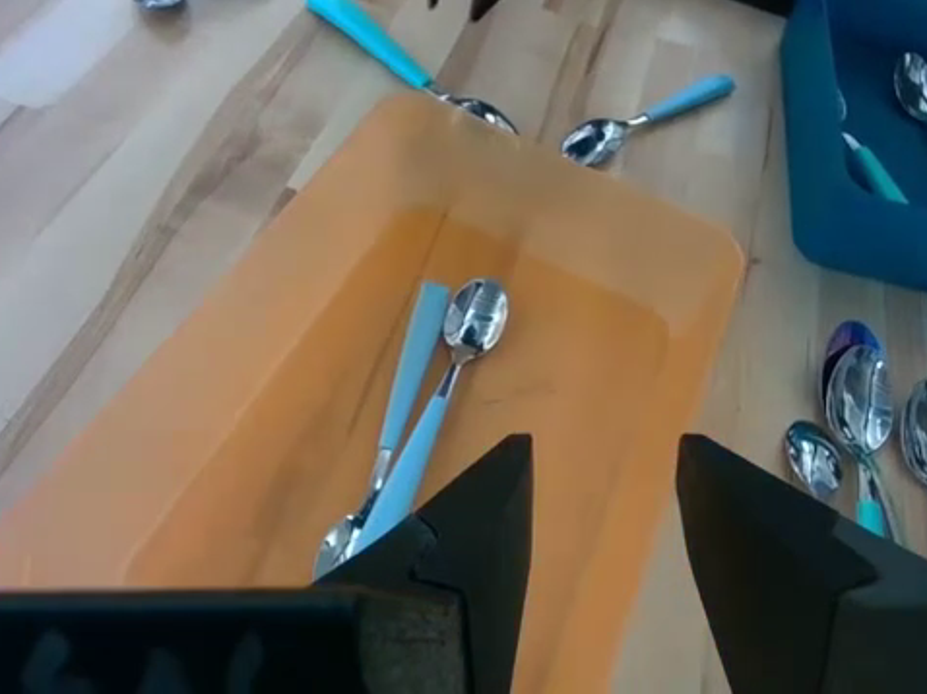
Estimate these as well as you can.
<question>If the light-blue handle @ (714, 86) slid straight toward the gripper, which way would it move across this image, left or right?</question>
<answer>Left.</answer>
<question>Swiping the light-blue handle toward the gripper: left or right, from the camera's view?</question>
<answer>Left.</answer>
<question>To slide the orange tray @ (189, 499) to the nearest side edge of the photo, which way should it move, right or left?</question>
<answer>Left.</answer>
